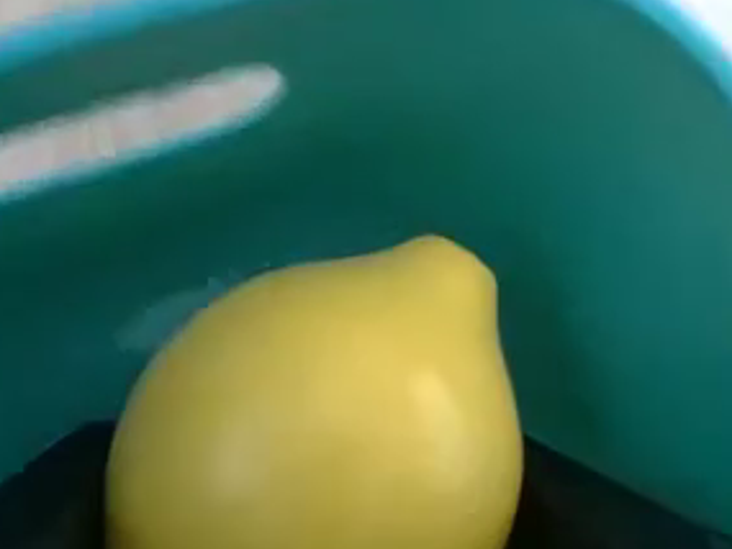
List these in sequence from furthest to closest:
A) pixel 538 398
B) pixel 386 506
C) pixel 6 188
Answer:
pixel 538 398, pixel 6 188, pixel 386 506

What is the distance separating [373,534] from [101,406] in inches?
2.14

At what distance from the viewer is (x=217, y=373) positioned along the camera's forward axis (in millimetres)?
80

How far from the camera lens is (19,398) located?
111 millimetres

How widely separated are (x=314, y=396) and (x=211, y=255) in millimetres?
50

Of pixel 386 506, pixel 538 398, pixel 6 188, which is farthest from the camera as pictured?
pixel 538 398

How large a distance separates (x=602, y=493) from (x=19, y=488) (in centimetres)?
5.9

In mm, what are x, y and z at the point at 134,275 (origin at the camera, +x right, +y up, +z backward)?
(-33, 0, -117)

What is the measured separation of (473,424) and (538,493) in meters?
0.014

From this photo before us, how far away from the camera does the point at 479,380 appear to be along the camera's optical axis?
0.279 feet

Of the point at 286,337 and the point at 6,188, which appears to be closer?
the point at 286,337

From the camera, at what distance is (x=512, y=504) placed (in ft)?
0.294

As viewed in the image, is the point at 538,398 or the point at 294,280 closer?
the point at 294,280

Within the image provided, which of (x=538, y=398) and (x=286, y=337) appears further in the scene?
(x=538, y=398)

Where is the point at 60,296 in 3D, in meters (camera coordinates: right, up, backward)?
(-0.043, -0.003, -0.113)

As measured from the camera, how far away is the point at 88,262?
11.3 cm

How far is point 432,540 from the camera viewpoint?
0.080 m

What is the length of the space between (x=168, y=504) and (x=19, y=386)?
4.6 centimetres

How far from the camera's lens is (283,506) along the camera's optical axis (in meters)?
0.075

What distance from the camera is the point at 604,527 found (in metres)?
0.081

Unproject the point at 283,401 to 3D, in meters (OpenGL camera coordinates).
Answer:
(-0.008, -0.012, -0.077)

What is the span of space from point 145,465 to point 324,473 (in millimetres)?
18

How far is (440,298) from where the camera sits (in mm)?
87
